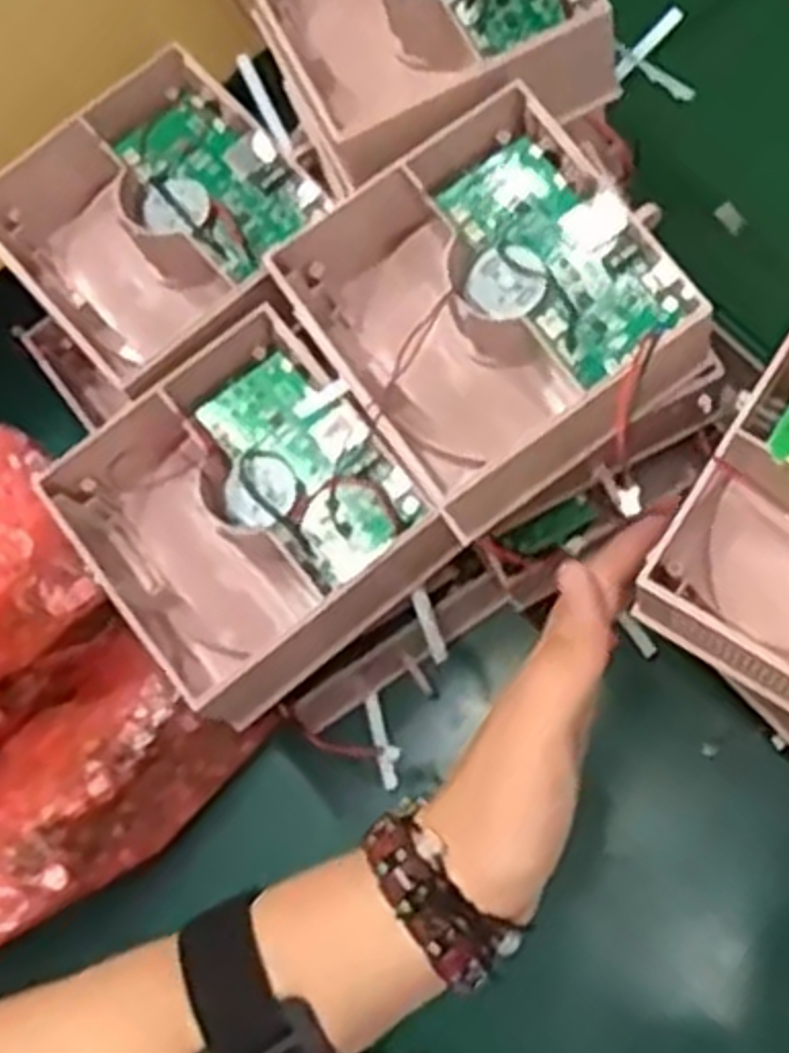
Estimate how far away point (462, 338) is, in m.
0.402
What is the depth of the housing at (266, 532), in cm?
46.7
